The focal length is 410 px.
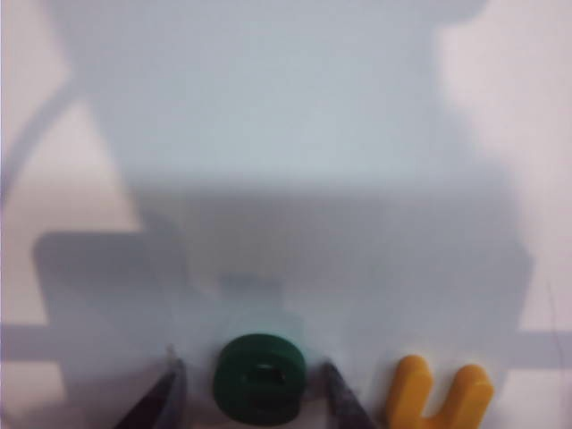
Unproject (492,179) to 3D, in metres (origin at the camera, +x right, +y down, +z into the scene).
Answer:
(0.042, -0.007, 0.086)

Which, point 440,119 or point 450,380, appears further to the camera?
point 450,380

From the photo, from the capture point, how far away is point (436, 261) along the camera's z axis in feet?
0.305

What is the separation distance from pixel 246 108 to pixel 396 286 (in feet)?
0.173

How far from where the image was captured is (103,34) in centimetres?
7.7

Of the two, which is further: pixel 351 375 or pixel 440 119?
pixel 351 375

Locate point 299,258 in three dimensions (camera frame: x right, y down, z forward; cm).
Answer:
(0.2, 1.0, 9.3)

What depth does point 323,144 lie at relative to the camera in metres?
0.084

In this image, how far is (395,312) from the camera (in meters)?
0.098

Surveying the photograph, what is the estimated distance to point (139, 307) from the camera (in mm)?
98

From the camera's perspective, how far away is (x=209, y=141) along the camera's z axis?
84mm

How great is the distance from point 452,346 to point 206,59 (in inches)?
3.43

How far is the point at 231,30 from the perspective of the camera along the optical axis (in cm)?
7.6

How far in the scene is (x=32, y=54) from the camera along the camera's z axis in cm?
7.8

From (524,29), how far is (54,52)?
0.089 metres

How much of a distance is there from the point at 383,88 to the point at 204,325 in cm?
6.8

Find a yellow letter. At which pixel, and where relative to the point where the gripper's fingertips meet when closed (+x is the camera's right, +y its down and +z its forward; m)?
(409, 393), offset (0.038, 0.007, 0.004)
